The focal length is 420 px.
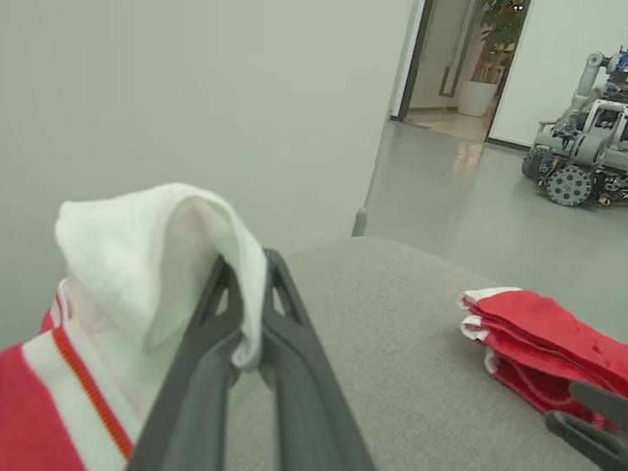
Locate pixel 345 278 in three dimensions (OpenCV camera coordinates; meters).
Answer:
(0.038, 0.053, 0.534)

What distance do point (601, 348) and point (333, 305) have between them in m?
0.229

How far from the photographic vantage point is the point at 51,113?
498 millimetres

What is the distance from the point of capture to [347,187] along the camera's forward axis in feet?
3.530

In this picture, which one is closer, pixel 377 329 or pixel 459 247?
pixel 377 329

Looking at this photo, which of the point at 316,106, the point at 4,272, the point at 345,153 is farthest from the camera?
the point at 345,153

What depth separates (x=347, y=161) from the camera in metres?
1.036

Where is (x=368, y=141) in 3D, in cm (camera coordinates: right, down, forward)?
(12.9, -23.1, 106.7)

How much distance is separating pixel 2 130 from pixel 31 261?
19.3cm

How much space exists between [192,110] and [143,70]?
0.105 m

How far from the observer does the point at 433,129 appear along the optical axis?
14.309ft

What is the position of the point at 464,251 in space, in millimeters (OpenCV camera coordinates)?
(625, 67, 1908)

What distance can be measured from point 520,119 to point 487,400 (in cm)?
389.5

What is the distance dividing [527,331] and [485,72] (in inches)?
183.51

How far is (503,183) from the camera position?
9.866 feet

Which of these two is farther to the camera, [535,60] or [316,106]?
[535,60]

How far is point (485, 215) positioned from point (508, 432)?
7.063ft

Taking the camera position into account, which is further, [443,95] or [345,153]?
[443,95]

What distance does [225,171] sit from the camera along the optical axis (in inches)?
30.03

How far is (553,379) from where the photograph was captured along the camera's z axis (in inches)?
14.51

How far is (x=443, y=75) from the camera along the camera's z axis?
4.447 meters

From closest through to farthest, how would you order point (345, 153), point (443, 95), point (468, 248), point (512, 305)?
point (512, 305), point (345, 153), point (468, 248), point (443, 95)

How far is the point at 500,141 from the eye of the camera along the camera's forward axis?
393.0cm
